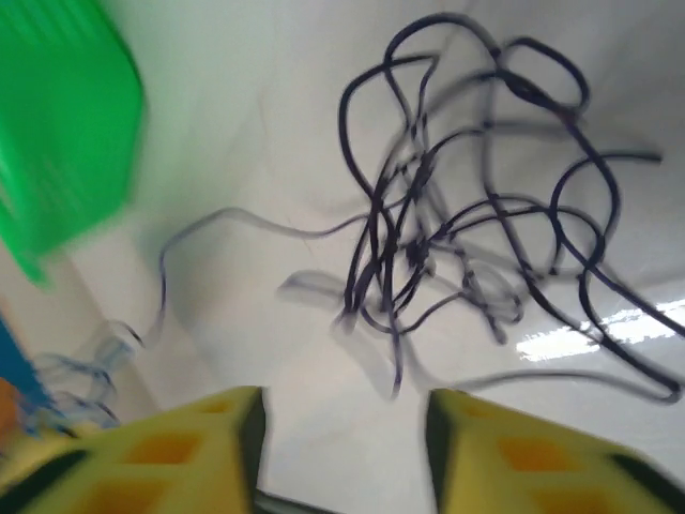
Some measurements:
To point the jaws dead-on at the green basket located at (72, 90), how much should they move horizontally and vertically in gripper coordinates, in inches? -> left: 6.2, then up: 2.0
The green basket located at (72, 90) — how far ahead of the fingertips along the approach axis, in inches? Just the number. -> 7.4
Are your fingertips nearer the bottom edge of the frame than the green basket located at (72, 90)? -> yes
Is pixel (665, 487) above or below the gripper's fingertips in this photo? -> below
